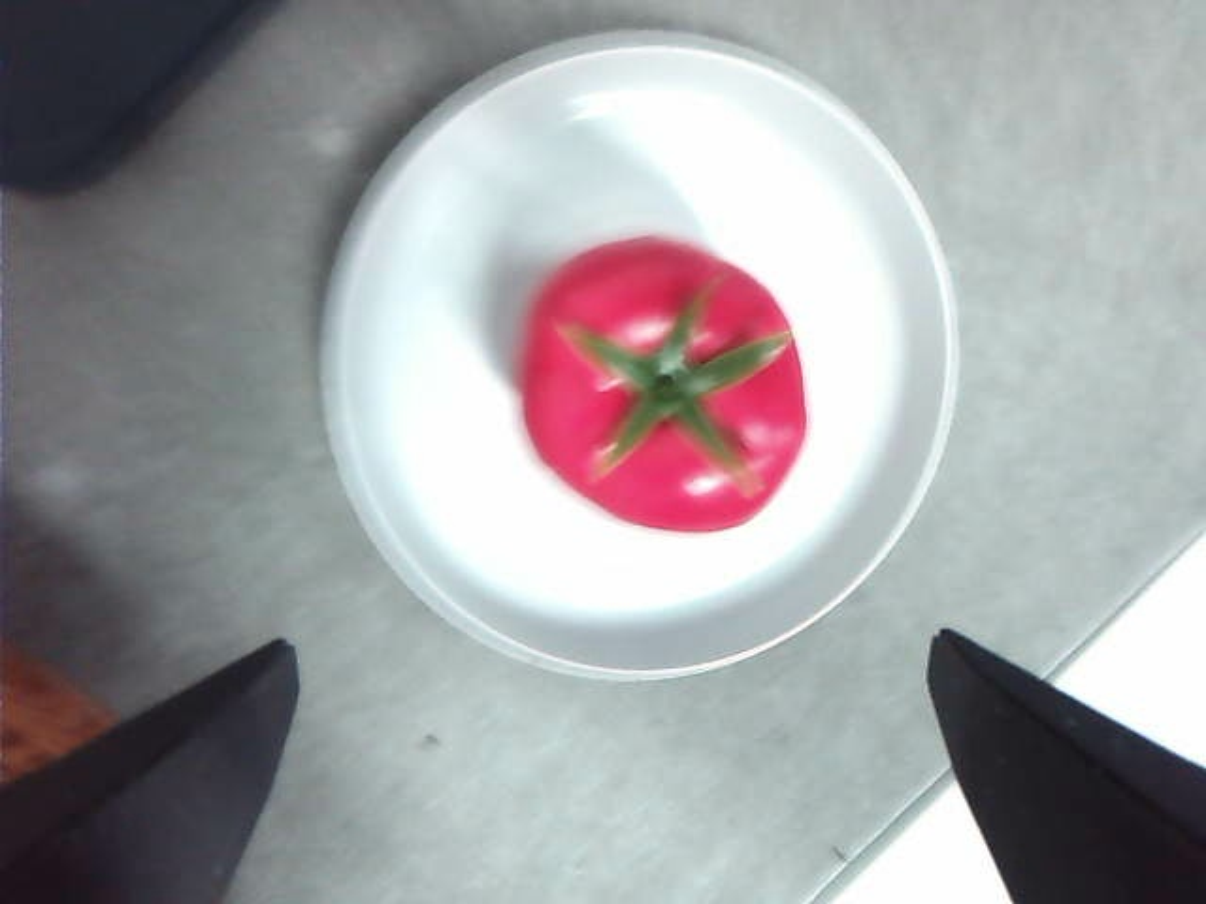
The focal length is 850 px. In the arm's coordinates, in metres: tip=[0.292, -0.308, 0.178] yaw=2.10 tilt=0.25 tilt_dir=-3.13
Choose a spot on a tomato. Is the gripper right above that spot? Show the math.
Tomato: at (660, 381)
Spot straight below the gripper: (560, 482)
Offset right in the picture ≈ 0.020 m
Offset up in the picture ≈ 0.036 m
Picture right, in the arm's axes = (cos(yaw), sin(yaw)) = (cos(2.10), sin(2.10)) = (-0.505, 0.863)
Picture up, in the arm's axes = (-sin(yaw), cos(yaw)) = (-0.863, -0.505)
Move = offset right × picture right + offset up × picture up = 0.020 × (-0.505, 0.863) + 0.036 × (-0.863, -0.505) = (-0.041, -0.001) m
Goal = tip + move = (0.292, -0.308) + (-0.041, -0.001) = (0.251, -0.309) m
Length of the move = √((-0.041)² + (-0.001)²) = 0.041 m
Lined up (within 0.02 m)? 0.041 ≥ 0.02, so no
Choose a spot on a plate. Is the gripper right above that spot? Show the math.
Plate: at (609, 136)
Spot straight below the gripper: (560, 482)
Offset right in the picture ≈ 0.015 m
Offset up in the picture ≈ 0.103 m
Picture right, in the arm's axes = (cos(yaw), sin(yaw)) = (cos(2.10), sin(2.10)) = (-0.505, 0.863)
Picture up, in the arm's axes = (-sin(yaw), cos(yaw)) = (-0.863, -0.505)
Move = offset right × picture right + offset up × picture up = 0.015 × (-0.505, 0.863) + 0.103 × (-0.863, -0.505) = (-0.096, -0.039) m
Goal = tip + move = (0.292, -0.308) + (-0.096, -0.039) = (0.196, -0.347) m
Length of the move = √((-0.096)² + (-0.039)²) = 0.104 m
Lined up (within 0.02 m)? 0.104 ≥ 0.02, so no
